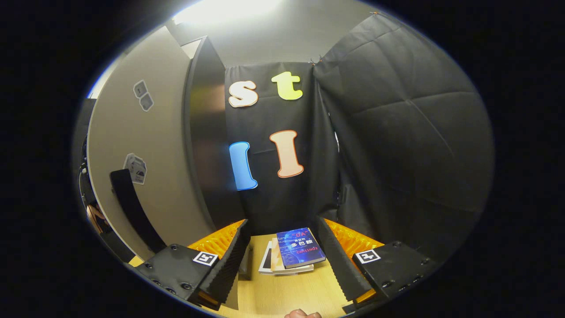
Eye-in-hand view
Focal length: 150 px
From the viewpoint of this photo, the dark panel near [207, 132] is 364 mm away.
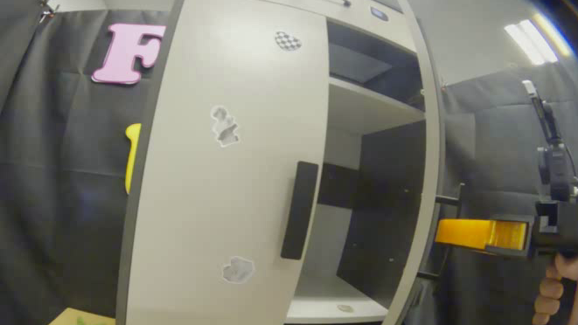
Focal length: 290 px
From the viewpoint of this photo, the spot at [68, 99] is 696 mm away.
